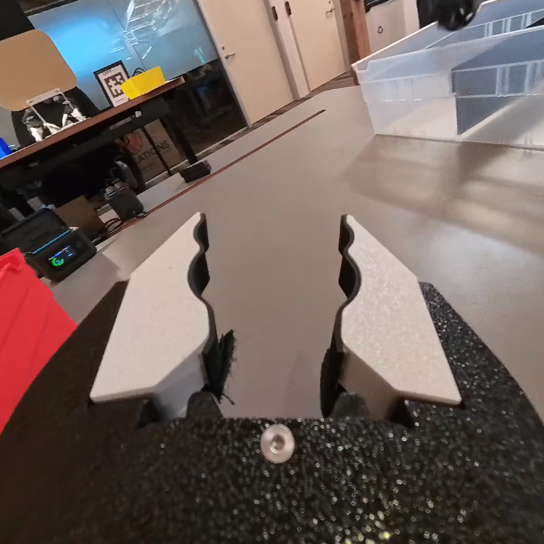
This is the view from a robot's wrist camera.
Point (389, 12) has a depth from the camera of 3340 millimetres.
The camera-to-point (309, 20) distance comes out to 3871 millimetres.
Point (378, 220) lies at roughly 267 millimetres from the camera.
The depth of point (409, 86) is 317 millimetres.
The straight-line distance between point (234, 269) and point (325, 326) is 125 millimetres.
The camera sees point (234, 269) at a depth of 295 millimetres.
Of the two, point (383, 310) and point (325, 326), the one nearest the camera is point (383, 310).
